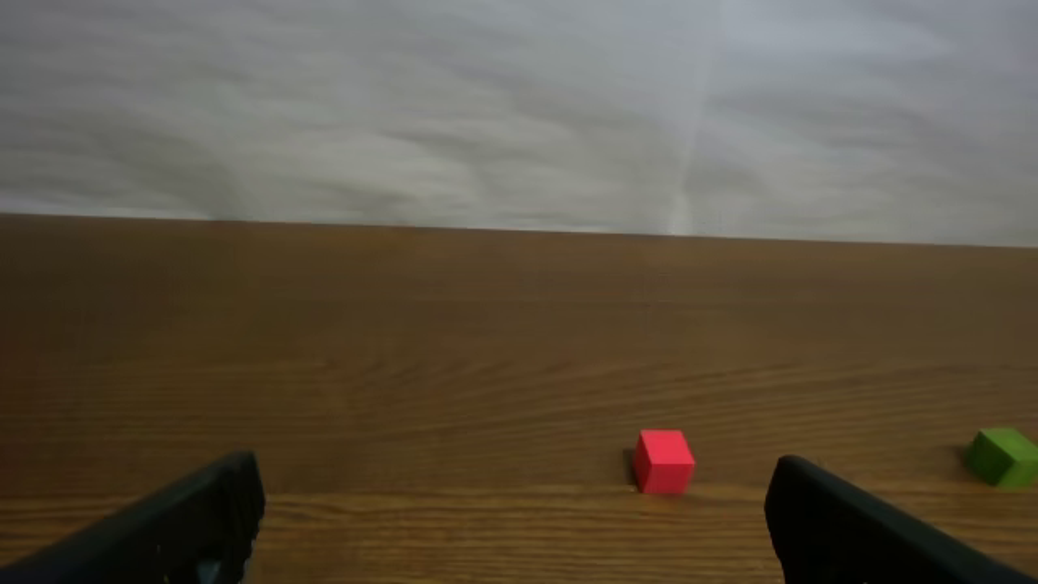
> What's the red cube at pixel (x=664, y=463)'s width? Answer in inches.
Best guess: 1.4 inches.
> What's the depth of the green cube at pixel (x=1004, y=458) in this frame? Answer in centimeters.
I'd estimate 33.2 centimeters.
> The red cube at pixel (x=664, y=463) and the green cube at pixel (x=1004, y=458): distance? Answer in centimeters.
Close to 22.7 centimeters.
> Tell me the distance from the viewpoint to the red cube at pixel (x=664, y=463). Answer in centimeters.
That's 30.5 centimeters.
